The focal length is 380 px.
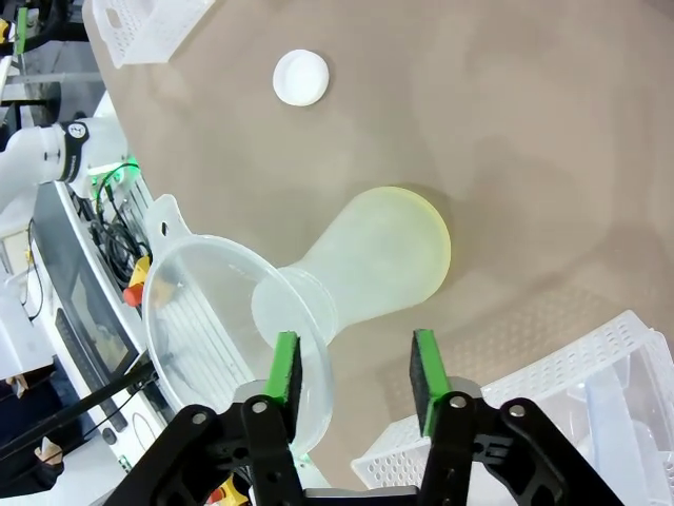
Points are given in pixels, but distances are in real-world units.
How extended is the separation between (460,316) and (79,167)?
694 mm

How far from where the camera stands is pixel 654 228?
0.22m

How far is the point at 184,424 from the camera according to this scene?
9.0cm

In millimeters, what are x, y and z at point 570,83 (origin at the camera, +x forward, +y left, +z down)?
(230, -174, -132)

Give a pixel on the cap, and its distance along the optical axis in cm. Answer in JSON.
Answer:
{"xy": [300, 77], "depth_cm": 32.5}

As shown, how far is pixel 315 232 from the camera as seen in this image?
36.4 cm

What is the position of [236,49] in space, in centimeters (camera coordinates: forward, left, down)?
(35.4, 10.9, -22.3)

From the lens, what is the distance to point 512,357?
30.5 cm

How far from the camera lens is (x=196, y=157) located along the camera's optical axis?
1.361 feet

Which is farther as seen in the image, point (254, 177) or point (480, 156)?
point (254, 177)

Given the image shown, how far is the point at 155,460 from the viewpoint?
77 millimetres

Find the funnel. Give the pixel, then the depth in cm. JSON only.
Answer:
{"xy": [212, 306], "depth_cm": 17.5}

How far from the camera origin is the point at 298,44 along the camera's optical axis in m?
0.32

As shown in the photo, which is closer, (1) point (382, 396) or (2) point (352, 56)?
(2) point (352, 56)

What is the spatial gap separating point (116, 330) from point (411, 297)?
0.74 meters

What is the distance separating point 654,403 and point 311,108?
423 millimetres

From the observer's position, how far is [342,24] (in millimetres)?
298

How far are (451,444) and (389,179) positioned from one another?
0.26 meters

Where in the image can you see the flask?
(369, 265)
